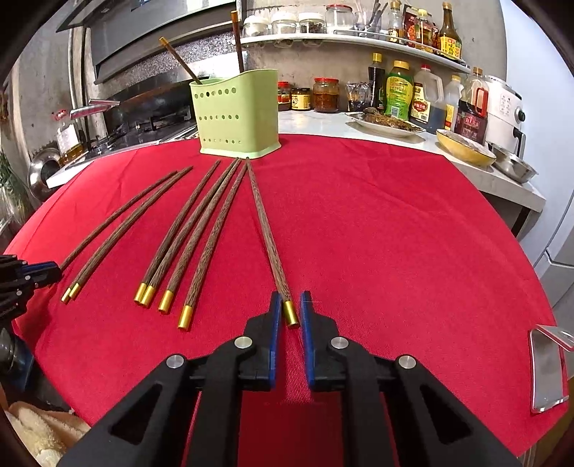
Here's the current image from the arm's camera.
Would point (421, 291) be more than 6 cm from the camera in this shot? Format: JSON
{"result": true}
